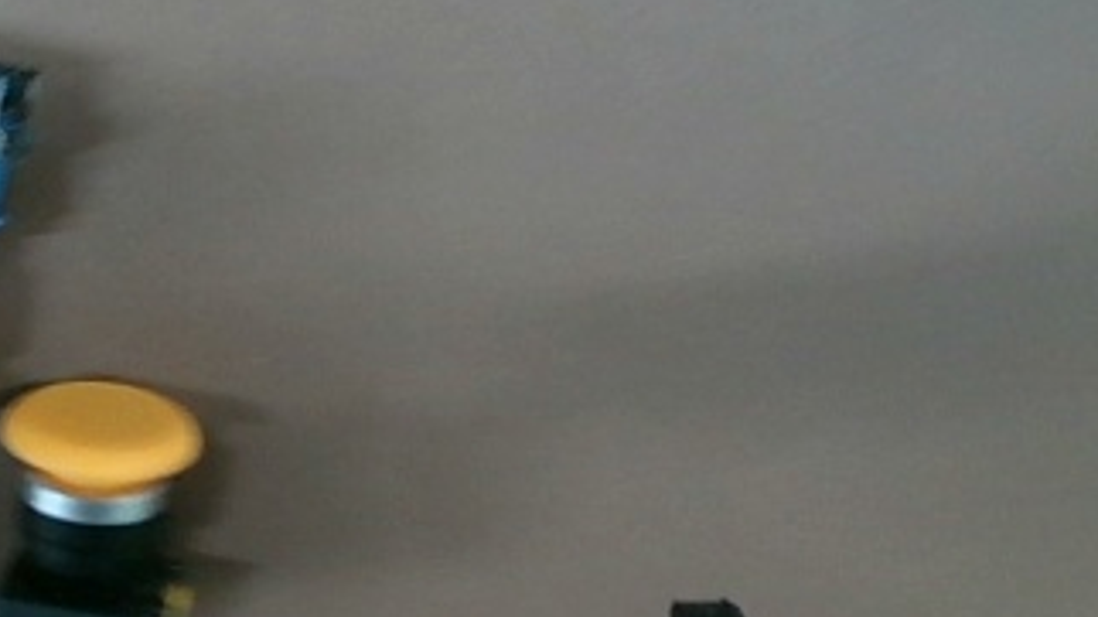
The real-world length of the yellow button at (93,434) comes to approximately 40 millimetres.
The depth at the yellow button at (93,434) is 267 millimetres.
